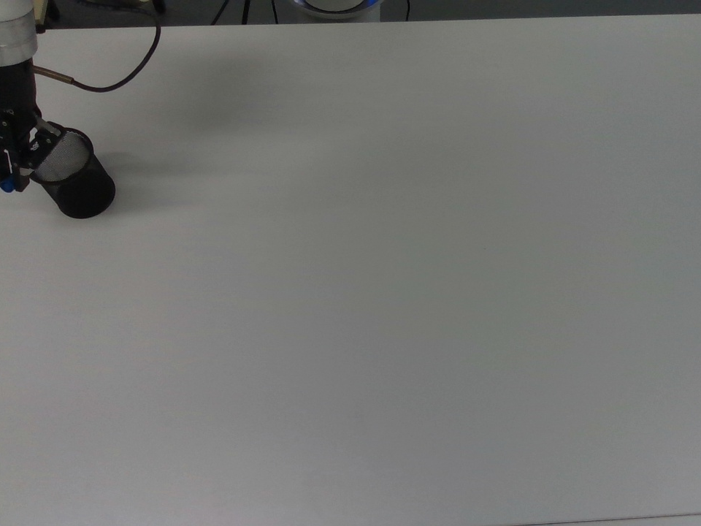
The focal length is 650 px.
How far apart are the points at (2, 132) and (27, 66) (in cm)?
8.4
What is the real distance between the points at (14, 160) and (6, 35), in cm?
16.8
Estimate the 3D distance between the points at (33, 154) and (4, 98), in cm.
8.0
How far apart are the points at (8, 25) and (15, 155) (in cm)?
17.0
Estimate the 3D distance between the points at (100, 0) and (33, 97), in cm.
14.3
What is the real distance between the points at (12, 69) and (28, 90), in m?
0.032
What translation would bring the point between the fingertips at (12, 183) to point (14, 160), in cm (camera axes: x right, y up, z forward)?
2.6, 2.2, -4.0
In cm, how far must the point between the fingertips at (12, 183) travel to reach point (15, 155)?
6.0
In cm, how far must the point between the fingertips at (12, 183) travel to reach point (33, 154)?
7.6
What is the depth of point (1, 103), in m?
0.668
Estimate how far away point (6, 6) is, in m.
0.605
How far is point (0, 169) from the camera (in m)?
0.760
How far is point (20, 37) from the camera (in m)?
0.632
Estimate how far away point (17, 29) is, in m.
0.626
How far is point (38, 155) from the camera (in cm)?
73.2
